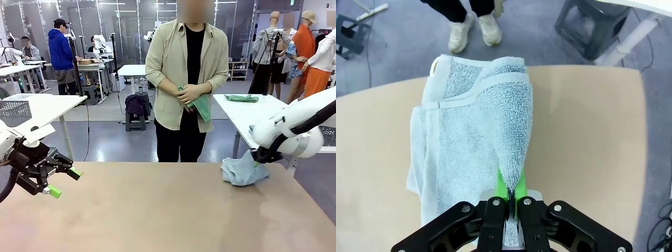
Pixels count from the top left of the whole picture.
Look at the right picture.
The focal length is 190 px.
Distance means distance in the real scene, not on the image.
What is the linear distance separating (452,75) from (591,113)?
6.72 inches

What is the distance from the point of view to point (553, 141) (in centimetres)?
21.4

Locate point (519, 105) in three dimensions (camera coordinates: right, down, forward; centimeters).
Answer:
(1.0, -1.6, 12.7)

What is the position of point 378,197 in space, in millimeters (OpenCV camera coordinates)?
(-206, 111, 249)

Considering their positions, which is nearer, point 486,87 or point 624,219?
point 486,87

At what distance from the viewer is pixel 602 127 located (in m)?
0.21

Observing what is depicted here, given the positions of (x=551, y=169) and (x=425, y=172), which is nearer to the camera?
(x=425, y=172)

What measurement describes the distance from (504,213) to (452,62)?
0.19 metres

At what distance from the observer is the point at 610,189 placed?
0.20 m

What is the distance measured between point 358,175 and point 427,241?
286 mm

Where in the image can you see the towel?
[473, 132]

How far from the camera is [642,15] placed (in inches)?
39.69

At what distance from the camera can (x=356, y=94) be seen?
0.26m

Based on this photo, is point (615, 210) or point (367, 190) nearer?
point (615, 210)

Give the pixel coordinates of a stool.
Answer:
[593, 21]

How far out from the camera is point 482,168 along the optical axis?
17.2 centimetres

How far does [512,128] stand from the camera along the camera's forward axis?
0.418ft

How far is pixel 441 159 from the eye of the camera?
0.19 m

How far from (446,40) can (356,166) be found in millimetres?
1169
